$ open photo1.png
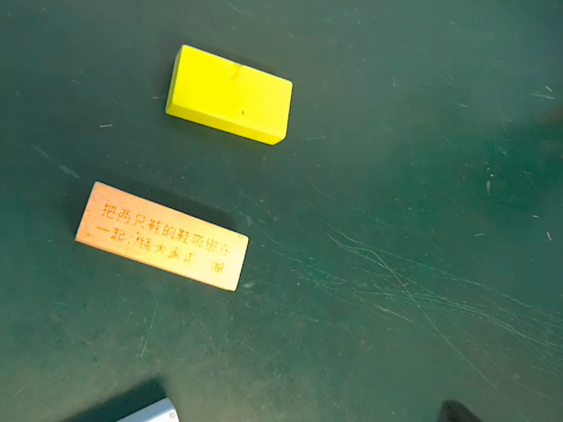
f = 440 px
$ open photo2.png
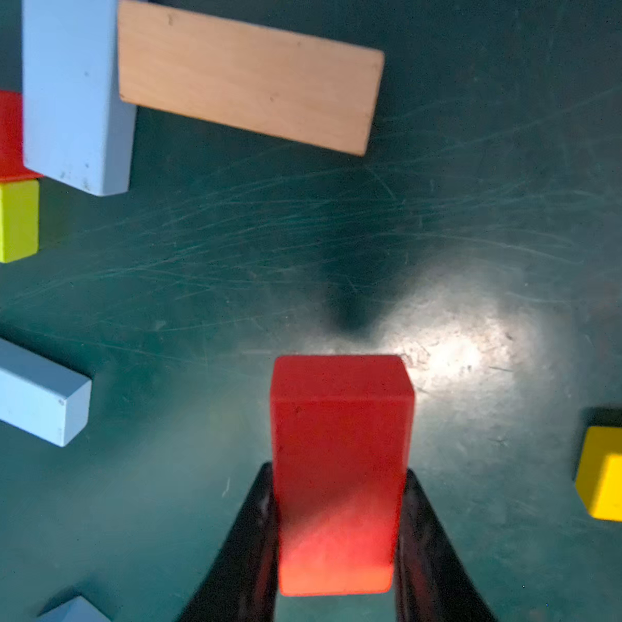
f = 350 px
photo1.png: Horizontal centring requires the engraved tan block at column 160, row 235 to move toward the right.
